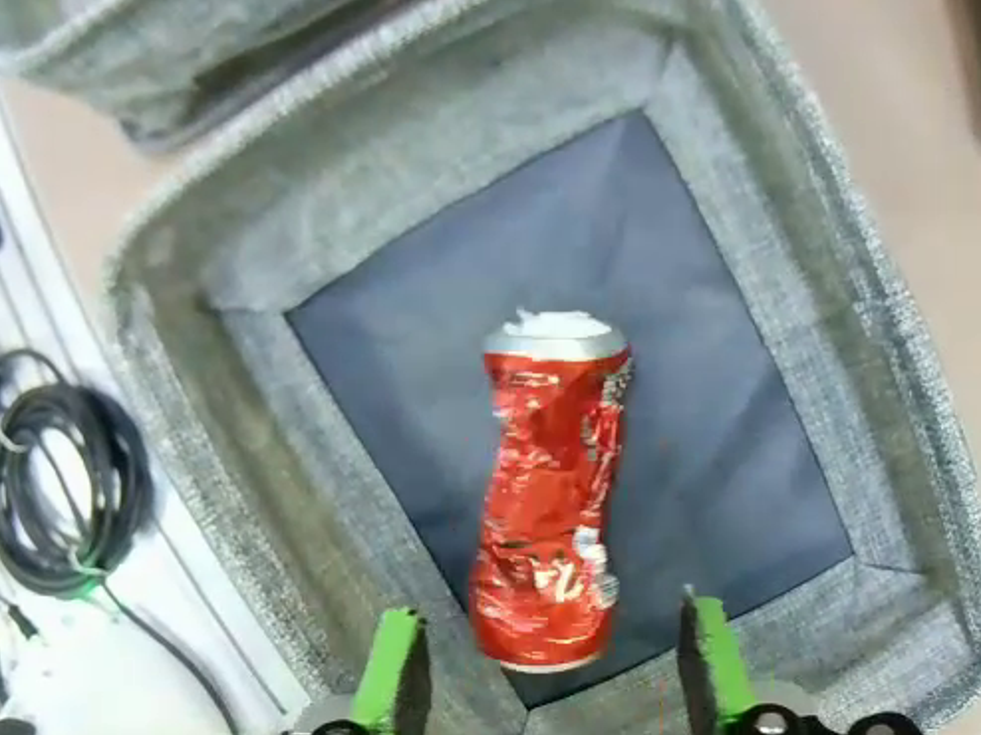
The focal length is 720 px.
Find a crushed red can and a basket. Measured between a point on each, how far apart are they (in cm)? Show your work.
Crushed red can: at (549, 527), depth ≈ 23.5 cm
Basket: at (848, 380), depth ≈ 25.6 cm
Offset across the image ≈ 12.7 cm
Depth offset = 25.6 − 23.5 = 2.1 cm
Distance = √(offset across the image² + depth offset²) = √(12.7² + 2.1²) = 12.9 cm
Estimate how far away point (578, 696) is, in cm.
30.6
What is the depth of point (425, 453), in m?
0.283
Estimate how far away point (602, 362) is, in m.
0.222
